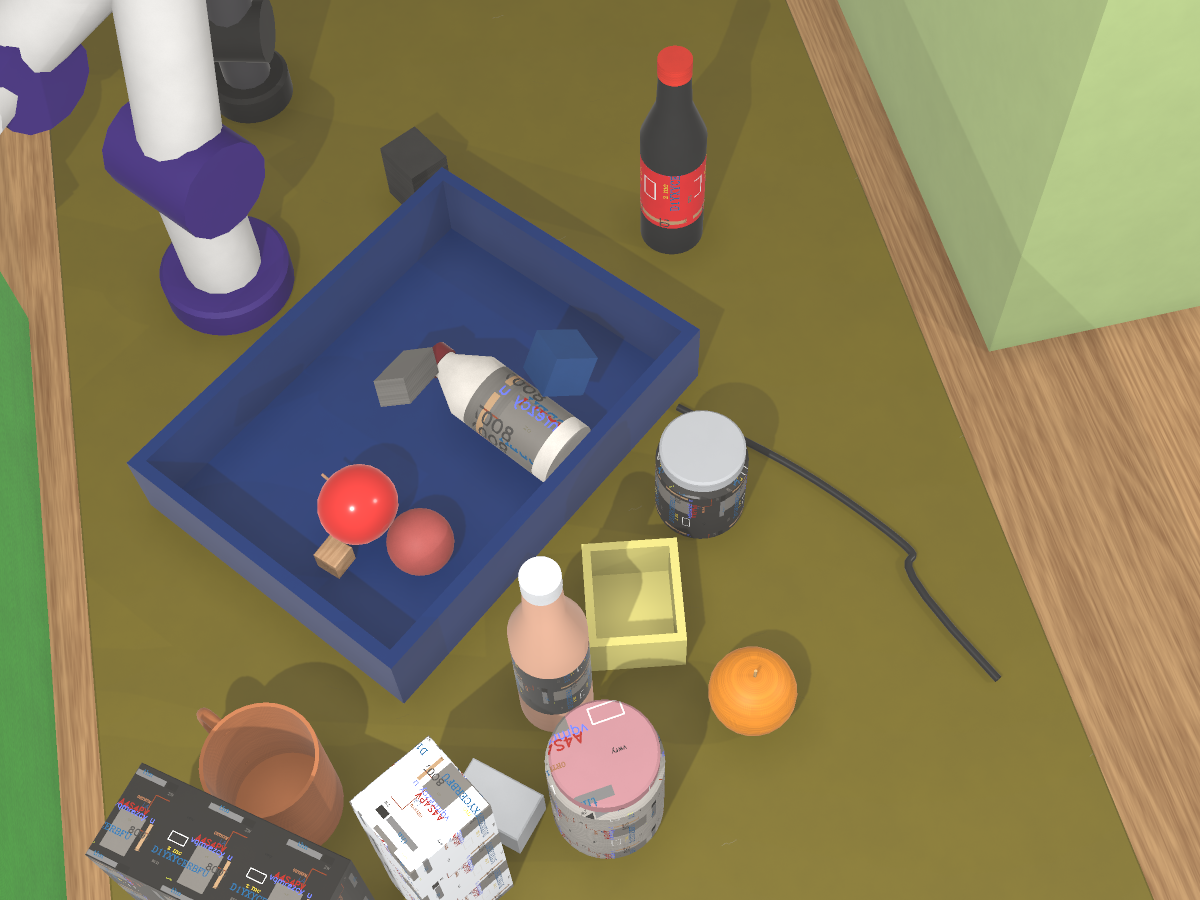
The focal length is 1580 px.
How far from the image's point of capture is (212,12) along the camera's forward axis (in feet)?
4.936

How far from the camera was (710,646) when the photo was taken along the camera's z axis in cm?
131.0

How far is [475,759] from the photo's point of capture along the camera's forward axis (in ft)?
4.035

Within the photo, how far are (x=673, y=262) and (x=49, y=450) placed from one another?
1.157m

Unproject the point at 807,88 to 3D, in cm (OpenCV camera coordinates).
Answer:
(21.1, -36.8, 161.1)

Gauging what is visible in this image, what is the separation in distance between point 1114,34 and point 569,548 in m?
0.900

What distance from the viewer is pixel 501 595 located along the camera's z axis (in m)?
1.338

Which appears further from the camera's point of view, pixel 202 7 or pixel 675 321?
pixel 675 321

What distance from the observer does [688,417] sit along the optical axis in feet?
4.288

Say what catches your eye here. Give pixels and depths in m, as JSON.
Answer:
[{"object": "cube", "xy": [560, 362], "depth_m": 1.337}, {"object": "jar", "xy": [606, 778], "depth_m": 1.126}]

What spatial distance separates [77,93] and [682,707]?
71.4cm

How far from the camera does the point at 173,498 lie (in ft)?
4.290

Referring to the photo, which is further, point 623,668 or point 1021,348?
point 1021,348

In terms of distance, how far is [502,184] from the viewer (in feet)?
5.115

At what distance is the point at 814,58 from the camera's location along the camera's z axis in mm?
2597

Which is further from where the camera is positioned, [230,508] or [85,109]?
[85,109]

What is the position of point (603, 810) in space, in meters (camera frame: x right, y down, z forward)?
(0.002, 0.256, 1.123)

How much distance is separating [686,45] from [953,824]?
2.767 ft
